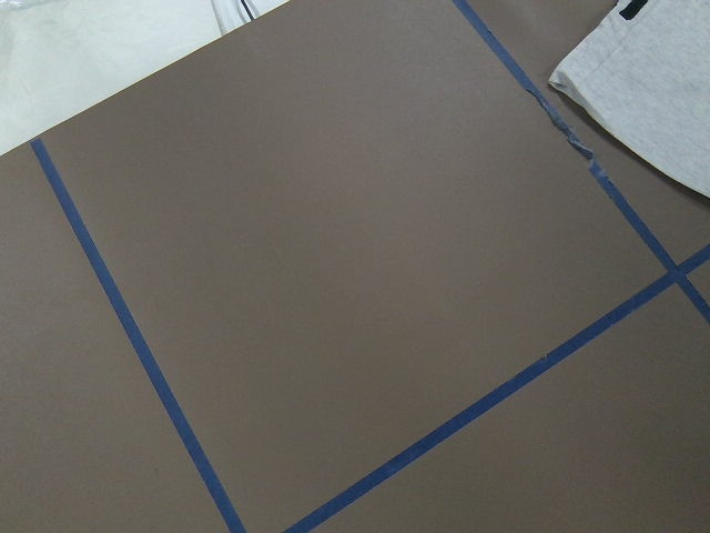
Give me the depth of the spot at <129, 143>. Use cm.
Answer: Somewhere near 46.0 centimeters.
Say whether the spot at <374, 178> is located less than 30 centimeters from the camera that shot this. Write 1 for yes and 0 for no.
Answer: 0
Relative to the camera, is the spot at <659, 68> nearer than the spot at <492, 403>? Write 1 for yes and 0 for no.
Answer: 0
